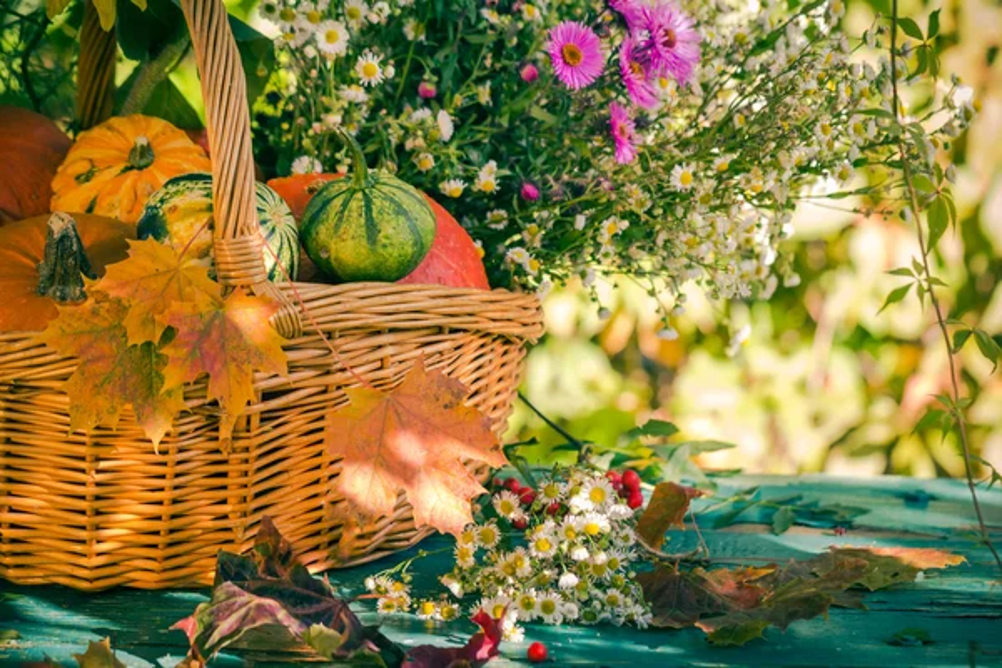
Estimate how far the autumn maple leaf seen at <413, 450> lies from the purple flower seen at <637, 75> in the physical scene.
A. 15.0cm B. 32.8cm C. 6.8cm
B. 32.8cm

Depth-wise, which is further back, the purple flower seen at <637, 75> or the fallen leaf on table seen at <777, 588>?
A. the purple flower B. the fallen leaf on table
A. the purple flower

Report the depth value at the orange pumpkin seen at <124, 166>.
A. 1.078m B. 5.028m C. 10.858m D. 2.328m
A. 1.078m

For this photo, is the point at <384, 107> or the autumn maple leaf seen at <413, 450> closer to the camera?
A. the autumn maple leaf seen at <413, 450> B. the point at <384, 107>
A. the autumn maple leaf seen at <413, 450>

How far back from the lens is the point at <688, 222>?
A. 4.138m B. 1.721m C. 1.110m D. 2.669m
C. 1.110m

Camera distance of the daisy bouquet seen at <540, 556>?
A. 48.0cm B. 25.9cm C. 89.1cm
C. 89.1cm

